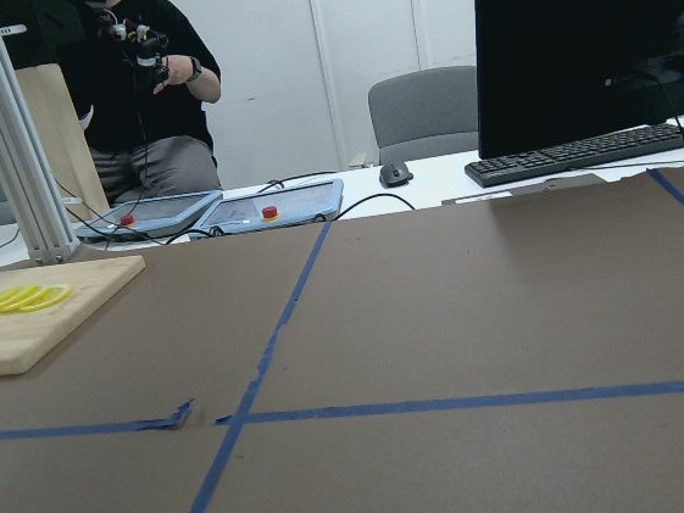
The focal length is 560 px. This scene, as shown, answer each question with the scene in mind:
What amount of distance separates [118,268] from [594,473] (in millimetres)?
574

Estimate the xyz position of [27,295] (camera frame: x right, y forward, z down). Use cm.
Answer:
(-35.5, 63.2, 4.4)

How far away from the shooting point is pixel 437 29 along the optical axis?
7.950 feet

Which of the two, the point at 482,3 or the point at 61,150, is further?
the point at 61,150

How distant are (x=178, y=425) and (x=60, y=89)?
4.263ft

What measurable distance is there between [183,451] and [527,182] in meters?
0.89

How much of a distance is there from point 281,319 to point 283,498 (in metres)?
0.22

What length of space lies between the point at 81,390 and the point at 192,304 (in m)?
0.15

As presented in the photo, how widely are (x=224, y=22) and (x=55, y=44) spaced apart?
1310mm

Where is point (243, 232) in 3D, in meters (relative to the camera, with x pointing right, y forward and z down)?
(-0.186, 1.061, -0.046)

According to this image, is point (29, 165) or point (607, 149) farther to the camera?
point (607, 149)

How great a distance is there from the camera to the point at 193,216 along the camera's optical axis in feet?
4.04

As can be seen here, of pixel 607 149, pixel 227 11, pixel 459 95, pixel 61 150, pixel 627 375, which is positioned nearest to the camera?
pixel 627 375

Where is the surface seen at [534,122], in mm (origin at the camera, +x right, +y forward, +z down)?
(255, 750, -178)

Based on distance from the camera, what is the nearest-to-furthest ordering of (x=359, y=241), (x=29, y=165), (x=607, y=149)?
(x=359, y=241) → (x=29, y=165) → (x=607, y=149)

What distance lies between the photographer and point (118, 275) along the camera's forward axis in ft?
2.19

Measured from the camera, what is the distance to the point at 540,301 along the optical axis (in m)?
0.47

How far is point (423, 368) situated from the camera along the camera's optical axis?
0.41 metres

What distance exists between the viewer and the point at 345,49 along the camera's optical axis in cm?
248.8

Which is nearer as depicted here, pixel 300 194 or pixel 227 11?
pixel 300 194

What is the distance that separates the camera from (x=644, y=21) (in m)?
0.72

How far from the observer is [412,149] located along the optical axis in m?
2.16

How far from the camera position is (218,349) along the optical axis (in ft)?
1.62
